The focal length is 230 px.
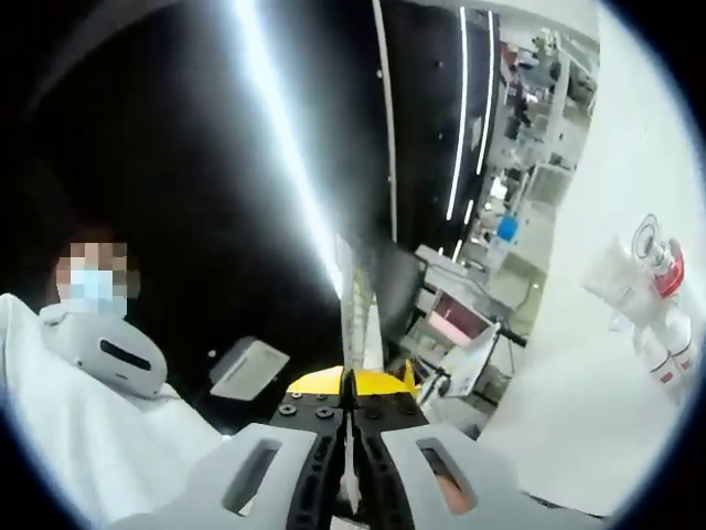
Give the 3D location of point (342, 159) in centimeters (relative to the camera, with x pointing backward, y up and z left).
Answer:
(-253.6, 124.5, 7.6)

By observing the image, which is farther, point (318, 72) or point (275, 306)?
point (275, 306)

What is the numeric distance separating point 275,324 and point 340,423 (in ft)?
10.211

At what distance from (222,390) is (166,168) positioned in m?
2.586

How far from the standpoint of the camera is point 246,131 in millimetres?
1621

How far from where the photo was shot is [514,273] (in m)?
2.913

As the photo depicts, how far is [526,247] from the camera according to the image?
2.248 meters

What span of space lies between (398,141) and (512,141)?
7.839 feet

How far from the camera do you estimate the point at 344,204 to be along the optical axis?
2939 millimetres

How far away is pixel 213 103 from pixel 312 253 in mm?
2050

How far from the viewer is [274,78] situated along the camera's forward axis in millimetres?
1476

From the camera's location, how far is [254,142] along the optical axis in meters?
1.730

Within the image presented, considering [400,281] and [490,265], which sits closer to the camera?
[400,281]

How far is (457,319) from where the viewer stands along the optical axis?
79.2 centimetres

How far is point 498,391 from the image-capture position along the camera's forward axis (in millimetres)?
1430

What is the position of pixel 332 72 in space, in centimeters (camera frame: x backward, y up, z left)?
(-176.6, 196.6, 16.7)
